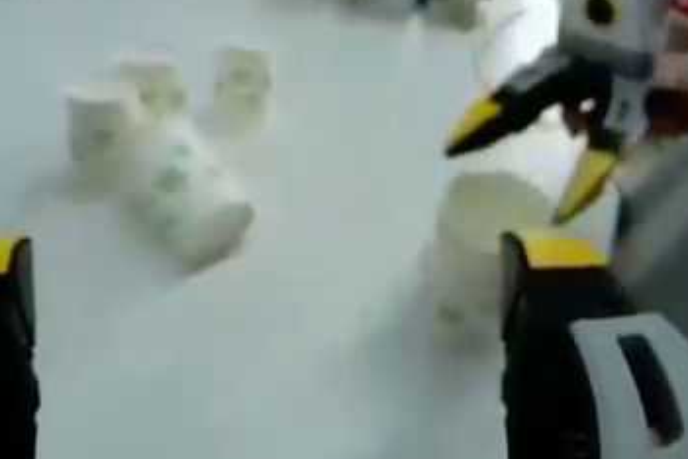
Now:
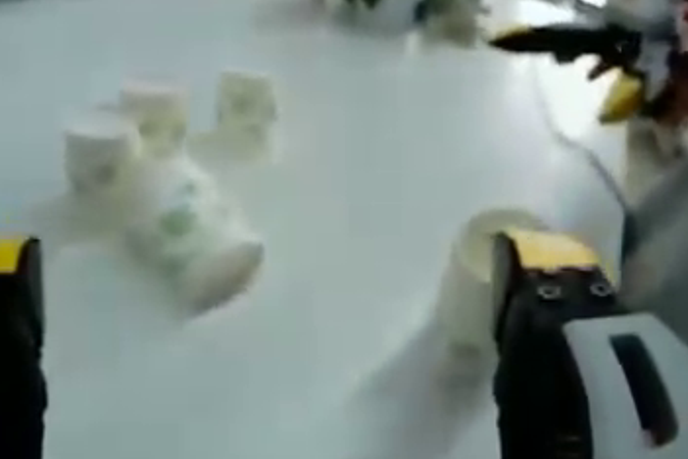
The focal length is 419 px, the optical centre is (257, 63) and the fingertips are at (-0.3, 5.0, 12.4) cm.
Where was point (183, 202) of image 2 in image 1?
[175, 162]
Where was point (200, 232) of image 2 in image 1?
[191, 191]
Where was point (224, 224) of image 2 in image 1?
[215, 185]
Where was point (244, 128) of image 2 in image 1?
[240, 97]
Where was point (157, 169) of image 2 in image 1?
[154, 134]
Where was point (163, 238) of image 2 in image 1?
[156, 198]
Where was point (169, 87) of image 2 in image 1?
[168, 57]
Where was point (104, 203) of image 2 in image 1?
[102, 165]
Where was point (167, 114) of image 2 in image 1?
[166, 82]
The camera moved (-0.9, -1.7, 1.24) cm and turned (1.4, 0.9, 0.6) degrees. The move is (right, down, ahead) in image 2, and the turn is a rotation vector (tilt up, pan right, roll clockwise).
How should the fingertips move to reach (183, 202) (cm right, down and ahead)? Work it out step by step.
Match in image 1: (175, 162)
Lens distortion: too large to triangulate
Depth by eye: about 24.5 cm
Right of the camera: about -4.5 cm
Down from the camera: about 8.5 cm
From the fingertips = (right, down, depth) - fingertips = (-4.5, 8.5, 24.5) - (-0.3, 5.0, 12.4) = (-4.2, 3.5, 12.1) cm
Between the fingers? no
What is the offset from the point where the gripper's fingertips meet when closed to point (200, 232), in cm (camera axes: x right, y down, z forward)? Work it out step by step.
Match in image 1: (191, 191)
Lens distortion: too large to triangulate
Depth by eye: about 23.2 cm
Right of the camera: about -3.4 cm
Down from the camera: about 10.0 cm
From the fingertips = (right, down, depth) - fingertips = (-3.4, 10.0, 23.2) - (-0.3, 5.0, 12.4) = (-3.1, 5.0, 10.8) cm
Between the fingers? no
